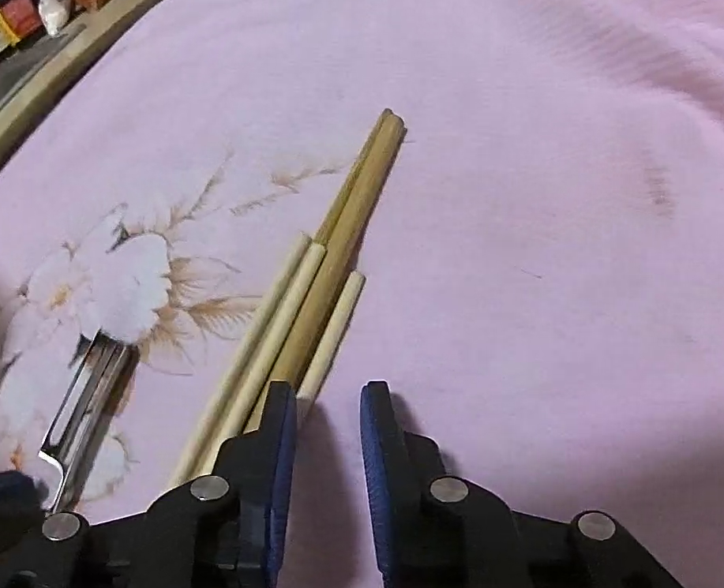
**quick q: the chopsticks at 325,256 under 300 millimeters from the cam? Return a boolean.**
true

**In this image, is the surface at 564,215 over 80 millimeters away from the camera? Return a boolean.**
true

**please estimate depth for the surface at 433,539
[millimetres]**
~72 millimeters

